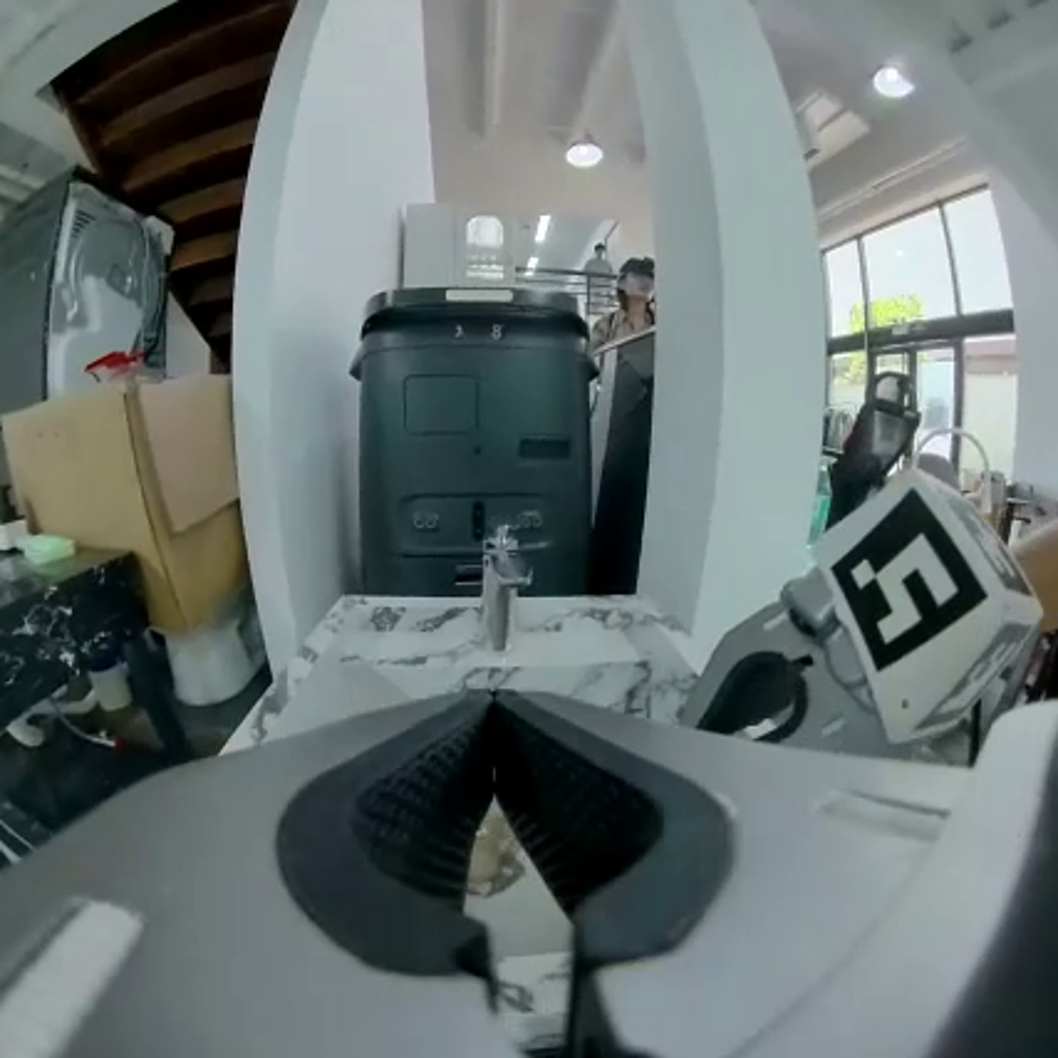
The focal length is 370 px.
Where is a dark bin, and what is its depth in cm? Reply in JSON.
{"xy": [472, 444], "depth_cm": 79.1}
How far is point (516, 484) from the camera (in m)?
0.819
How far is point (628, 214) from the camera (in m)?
4.040
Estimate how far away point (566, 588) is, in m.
0.878
